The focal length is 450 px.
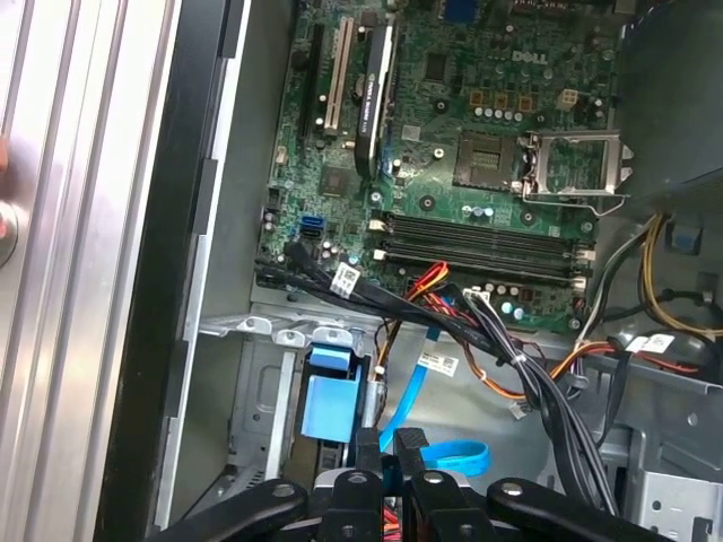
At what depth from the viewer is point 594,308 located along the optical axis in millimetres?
318

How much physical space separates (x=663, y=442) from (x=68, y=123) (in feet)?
1.53

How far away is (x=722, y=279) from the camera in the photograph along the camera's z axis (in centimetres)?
33.0

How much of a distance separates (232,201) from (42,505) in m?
0.30

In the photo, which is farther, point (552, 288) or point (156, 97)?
point (156, 97)

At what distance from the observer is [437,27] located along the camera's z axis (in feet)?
1.11

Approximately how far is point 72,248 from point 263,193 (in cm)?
17.1

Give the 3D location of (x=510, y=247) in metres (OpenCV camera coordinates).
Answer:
(0.109, -0.020, 0.321)

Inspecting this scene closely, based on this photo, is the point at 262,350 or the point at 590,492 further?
the point at 262,350

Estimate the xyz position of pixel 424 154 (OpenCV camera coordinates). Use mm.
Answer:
(49, -91, 336)

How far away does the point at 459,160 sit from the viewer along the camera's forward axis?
332 mm

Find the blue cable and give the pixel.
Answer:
(452, 451)

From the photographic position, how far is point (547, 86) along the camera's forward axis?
1.092ft

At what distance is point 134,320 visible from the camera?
0.587 ft

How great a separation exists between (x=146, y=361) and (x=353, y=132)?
0.23m

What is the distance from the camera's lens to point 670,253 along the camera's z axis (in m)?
0.33

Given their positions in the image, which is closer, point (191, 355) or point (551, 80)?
point (191, 355)

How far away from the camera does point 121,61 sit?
367 millimetres
